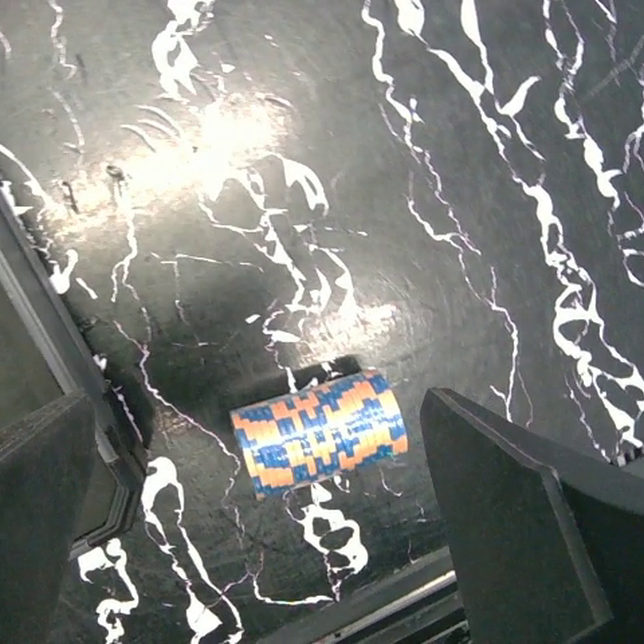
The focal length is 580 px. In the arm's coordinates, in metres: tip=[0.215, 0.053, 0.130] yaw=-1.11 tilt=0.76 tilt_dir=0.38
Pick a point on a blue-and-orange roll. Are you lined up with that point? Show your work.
Blue-and-orange roll: pixel (319, 432)
Going straight down, the gripper lands at: (239, 339)
Gap right in the image ≈ 0.030 m
Gap up in the image ≈ -0.034 m
Image right, in the arm's axes = (cos(yaw), sin(yaw)) = (cos(-1.11), sin(-1.11)) = (0.445, -0.896)
Image up, in the arm's axes = (-sin(yaw), cos(yaw)) = (0.896, 0.445)
Move = gap right * image right + gap up * image up = 0.030 * (0.445, -0.896) + (-0.034) * (0.896, 0.445) = (-0.017, -0.042) m
Goal = tip + move = (0.215, 0.053) + (-0.017, -0.042) = (0.198, 0.011) m
Length of the move = sqrt((-0.017)^2 + (-0.042)^2) = 0.045 m
Lined up (within 0.02 m)? 0.045 >= 0.02, so no
